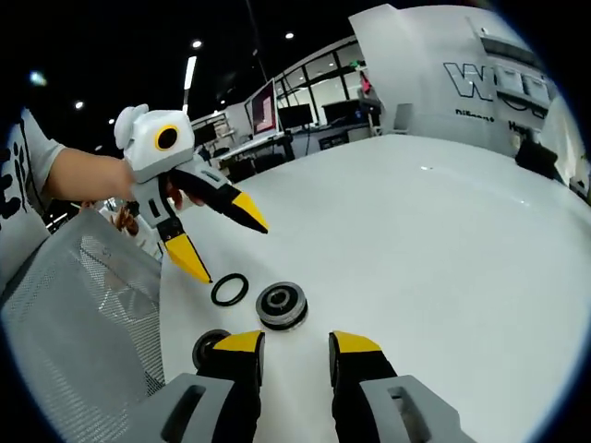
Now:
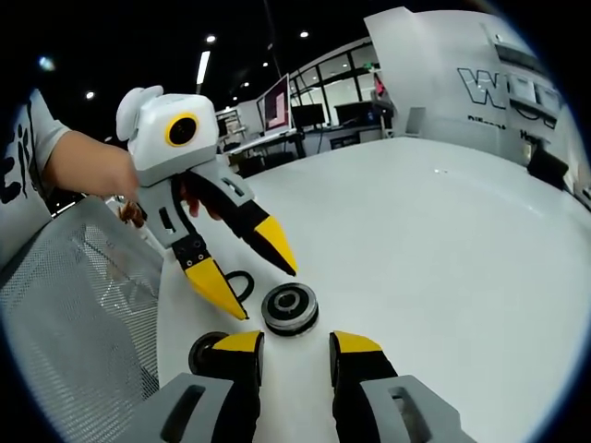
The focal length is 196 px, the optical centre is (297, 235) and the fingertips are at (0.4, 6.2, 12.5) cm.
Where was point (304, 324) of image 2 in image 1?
[295, 318]
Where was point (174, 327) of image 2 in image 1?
[176, 328]
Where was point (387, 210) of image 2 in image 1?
[374, 209]
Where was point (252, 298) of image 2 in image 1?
[247, 298]
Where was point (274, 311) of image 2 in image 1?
[267, 308]
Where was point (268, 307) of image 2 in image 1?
[261, 305]
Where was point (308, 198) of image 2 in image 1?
[297, 200]
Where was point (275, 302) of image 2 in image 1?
[268, 300]
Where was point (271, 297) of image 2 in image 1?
[264, 296]
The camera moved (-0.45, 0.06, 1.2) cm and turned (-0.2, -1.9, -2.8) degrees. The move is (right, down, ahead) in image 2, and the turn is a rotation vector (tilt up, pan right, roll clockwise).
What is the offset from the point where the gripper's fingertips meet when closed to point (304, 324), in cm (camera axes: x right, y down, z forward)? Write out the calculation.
In image 1: (295, 318)
Lens distortion: small
Corrected for the turn = (295, 318) rotated by (0.2, 1.9, 2.8) degrees = (297, 317)
Disparity in x = 297 - 304 = -7 px, too small to triangulate
Estimated depth ≈ 12.5 cm
Right of the camera ≈ 0.5 cm
Down from the camera ≈ 6.2 cm
Offset = (right, down, depth) - fingertips = (0.5, 6.2, 12.5) - (0.4, 6.2, 12.5) = (0.1, 0.0, 0.0) cm
Would closing now pinch that exact spot? yes
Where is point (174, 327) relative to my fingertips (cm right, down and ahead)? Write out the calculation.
In image 1: (176, 328)
Lens distortion: too large to triangulate
Estimated depth ≈ 15.3 cm
Right of the camera ≈ -12.5 cm
Down from the camera ≈ 9.3 cm
Offset = (right, down, depth) - fingertips = (-12.5, 9.3, 15.3) - (0.4, 6.2, 12.5) = (-12.9, 3.1, 2.8) cm
Would closing now pinch that exact spot? no
